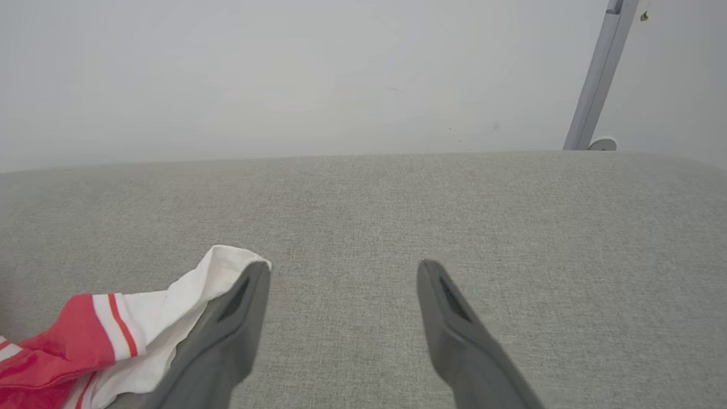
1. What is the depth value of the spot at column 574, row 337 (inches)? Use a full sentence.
The camera sees the spot at column 574, row 337 at a depth of 8.7 in.
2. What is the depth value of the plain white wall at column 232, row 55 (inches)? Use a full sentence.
The camera sees the plain white wall at column 232, row 55 at a depth of 20.6 in.
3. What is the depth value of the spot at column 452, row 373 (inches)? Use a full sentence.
The camera sees the spot at column 452, row 373 at a depth of 3.2 in.
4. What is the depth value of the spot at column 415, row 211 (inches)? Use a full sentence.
The camera sees the spot at column 415, row 211 at a depth of 12.6 in.
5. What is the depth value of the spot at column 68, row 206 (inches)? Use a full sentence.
The camera sees the spot at column 68, row 206 at a depth of 14.3 in.
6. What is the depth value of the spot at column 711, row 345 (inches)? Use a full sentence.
The camera sees the spot at column 711, row 345 at a depth of 8.5 in.
